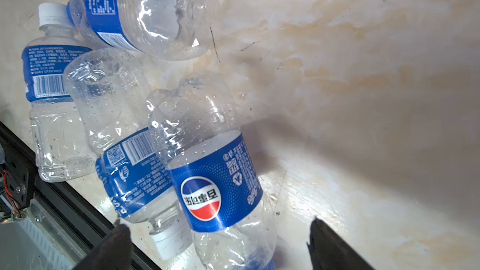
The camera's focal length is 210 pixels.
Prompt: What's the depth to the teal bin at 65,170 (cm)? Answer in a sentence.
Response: I don't see a teal bin.

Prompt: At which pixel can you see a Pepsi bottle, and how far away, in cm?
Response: 213,194, 12.4 centimetres

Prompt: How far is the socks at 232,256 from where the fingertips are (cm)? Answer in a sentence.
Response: I don't see any socks in this image.

